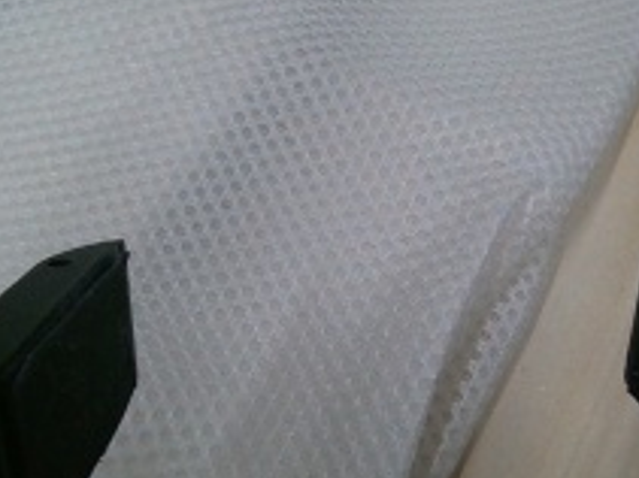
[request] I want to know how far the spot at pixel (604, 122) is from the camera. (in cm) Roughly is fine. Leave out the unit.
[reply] 17
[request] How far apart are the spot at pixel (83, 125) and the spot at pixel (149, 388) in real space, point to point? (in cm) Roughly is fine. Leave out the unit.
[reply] 7
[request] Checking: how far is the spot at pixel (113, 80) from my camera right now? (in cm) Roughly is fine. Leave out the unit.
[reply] 17
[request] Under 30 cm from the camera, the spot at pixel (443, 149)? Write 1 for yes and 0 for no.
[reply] 1
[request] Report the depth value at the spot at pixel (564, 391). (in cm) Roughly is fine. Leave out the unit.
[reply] 15
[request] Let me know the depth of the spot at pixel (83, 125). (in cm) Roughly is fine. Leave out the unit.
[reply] 17
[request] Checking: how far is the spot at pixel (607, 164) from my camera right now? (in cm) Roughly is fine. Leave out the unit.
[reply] 17
